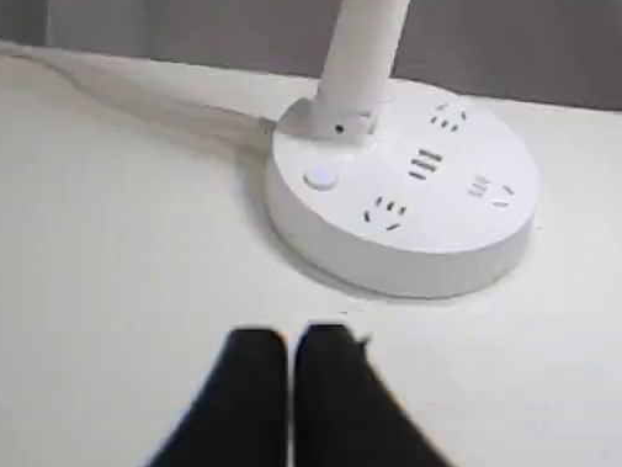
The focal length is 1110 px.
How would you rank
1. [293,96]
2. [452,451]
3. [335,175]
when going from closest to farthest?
[452,451] → [335,175] → [293,96]

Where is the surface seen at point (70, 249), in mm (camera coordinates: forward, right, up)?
(546, -118, -8)

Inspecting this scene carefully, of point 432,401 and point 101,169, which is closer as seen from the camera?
point 432,401

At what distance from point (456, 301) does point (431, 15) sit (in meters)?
0.98

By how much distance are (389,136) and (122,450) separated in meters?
0.23

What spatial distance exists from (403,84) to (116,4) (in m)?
0.88

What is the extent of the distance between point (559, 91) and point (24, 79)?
1059mm

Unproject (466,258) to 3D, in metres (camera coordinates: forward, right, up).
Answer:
(0.545, 0.075, -0.012)

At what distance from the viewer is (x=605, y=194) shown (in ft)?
2.08

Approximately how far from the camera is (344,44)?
1.783ft

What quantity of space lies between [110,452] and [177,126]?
0.22 m

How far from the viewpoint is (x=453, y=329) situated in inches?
21.40

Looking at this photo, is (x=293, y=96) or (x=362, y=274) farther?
(x=293, y=96)

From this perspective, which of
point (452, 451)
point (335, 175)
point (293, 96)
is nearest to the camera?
point (452, 451)

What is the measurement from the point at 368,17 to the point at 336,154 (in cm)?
8.2

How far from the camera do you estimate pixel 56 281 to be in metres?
0.53

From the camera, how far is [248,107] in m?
0.65

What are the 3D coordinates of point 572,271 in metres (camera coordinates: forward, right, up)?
(0.585, 0.135, -0.019)

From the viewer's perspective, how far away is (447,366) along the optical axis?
0.53 meters

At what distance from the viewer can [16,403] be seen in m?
0.48

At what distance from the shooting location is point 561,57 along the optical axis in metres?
1.53

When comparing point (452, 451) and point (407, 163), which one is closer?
point (452, 451)

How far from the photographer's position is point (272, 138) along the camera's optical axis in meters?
0.58
